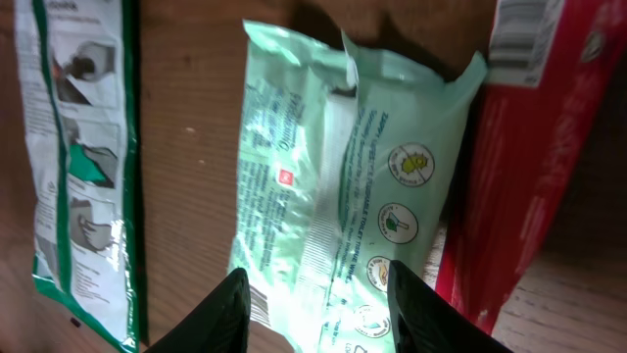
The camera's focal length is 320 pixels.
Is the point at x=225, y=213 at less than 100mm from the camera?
no
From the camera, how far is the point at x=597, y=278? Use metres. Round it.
About 0.09m.
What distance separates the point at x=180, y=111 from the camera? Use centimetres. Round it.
Depth: 17cm.
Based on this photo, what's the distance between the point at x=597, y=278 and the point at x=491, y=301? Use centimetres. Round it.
Roughly 3cm.
